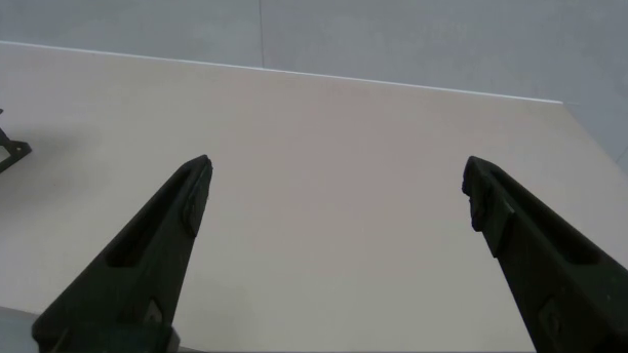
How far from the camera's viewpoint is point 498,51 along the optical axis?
2.123ft

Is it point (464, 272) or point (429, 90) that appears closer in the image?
point (464, 272)

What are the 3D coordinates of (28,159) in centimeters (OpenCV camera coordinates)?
(-38.3, -2.3, 44.5)

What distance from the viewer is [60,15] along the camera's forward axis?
0.764m

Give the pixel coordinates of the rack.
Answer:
(2,149)

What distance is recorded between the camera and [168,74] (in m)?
0.621

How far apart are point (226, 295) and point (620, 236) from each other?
450mm

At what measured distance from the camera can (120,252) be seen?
76 millimetres

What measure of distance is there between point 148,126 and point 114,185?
0.123 metres

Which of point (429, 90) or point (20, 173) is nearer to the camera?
point (20, 173)

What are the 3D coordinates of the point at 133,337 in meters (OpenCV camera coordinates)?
(-0.031, 0.028, 0.058)

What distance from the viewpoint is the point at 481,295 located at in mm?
325

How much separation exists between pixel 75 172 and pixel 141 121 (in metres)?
0.123

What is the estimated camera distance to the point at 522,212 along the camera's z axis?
0.288ft

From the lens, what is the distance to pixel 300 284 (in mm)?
326

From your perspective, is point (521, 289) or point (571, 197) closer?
point (521, 289)

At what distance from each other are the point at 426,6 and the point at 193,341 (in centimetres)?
64.6

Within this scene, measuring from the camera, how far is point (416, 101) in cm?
57.5
